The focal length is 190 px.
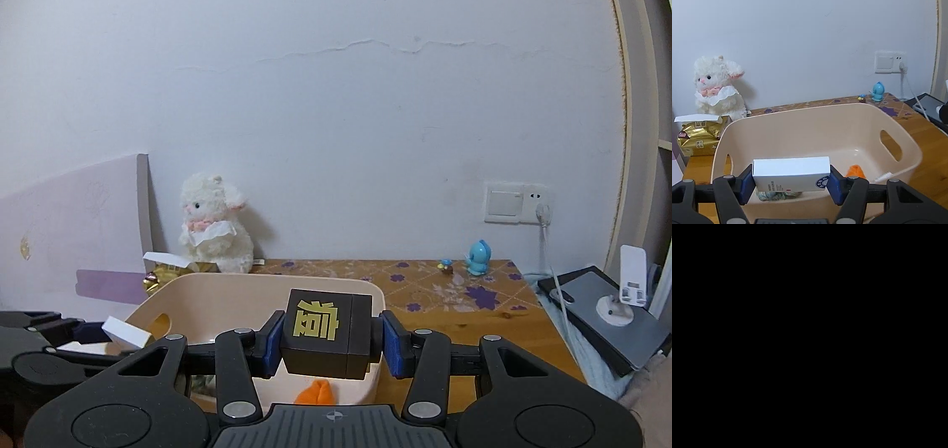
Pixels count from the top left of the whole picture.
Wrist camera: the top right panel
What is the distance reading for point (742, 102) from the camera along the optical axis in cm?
53.4

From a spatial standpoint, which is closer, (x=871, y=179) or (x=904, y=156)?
(x=904, y=156)

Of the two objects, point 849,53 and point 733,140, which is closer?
point 733,140

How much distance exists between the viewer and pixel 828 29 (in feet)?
1.88

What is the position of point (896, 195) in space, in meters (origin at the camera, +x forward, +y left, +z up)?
(0.077, -0.042, -0.039)

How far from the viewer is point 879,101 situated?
65.4 cm

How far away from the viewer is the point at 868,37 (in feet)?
2.03

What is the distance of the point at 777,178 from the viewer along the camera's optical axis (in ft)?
0.40

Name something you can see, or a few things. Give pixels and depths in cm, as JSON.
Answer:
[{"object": "beige bin", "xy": [816, 133], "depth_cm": 37.7}, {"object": "white box", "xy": [791, 177], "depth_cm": 12.2}, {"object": "gold packet", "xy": [700, 135], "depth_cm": 39.3}, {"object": "white plush lamb", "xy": [718, 88], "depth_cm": 45.7}]

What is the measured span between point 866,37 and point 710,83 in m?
0.54

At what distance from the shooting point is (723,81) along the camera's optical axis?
46.2 cm

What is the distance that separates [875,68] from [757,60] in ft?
1.43

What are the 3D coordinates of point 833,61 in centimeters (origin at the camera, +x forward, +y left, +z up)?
(62.6, -8.2, 17.3)

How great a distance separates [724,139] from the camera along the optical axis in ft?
0.92

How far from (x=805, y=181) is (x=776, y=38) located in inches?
20.13

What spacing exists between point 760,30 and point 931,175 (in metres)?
0.59

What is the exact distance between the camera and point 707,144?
0.39 metres
